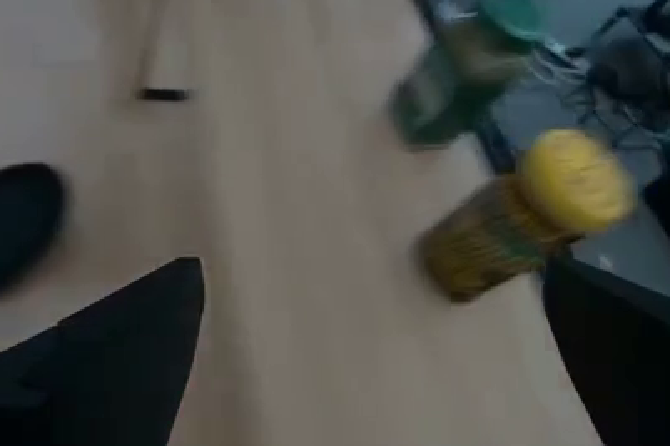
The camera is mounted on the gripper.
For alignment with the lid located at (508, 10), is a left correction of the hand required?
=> no
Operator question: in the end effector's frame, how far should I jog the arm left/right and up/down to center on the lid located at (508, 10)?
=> 9.0 centimeters right; 4.1 centimeters up
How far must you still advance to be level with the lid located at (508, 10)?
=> 21.4 centimeters
